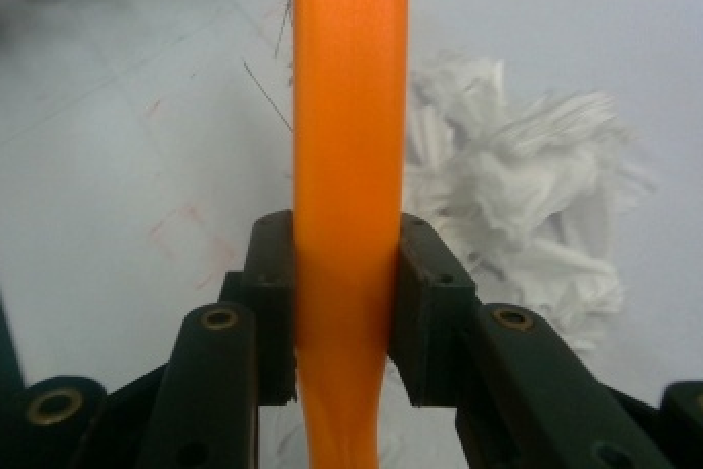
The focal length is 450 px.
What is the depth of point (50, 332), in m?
0.215
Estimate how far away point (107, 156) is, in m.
0.254
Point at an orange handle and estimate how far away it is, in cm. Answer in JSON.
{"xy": [351, 9], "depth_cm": 8.1}
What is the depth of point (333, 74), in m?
0.083
